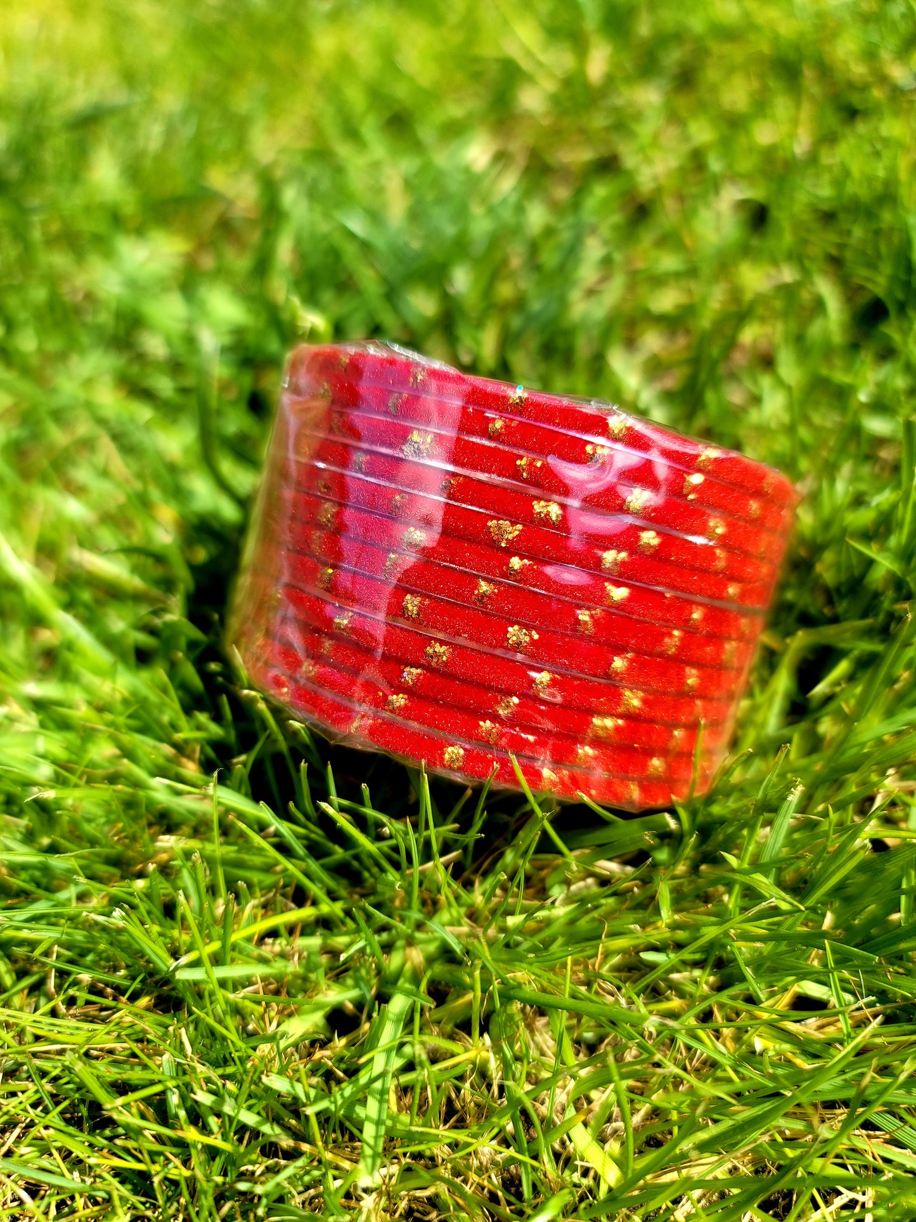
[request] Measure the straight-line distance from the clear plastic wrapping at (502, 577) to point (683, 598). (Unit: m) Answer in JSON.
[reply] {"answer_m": 0.025}
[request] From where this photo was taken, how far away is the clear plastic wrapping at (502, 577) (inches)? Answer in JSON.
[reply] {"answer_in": 7.0}
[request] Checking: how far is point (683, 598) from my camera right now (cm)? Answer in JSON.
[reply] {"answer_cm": 18.4}
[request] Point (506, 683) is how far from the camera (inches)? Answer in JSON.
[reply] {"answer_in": 7.1}
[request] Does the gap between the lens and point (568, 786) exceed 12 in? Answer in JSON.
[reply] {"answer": false}
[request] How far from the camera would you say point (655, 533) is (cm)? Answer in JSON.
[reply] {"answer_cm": 17.9}
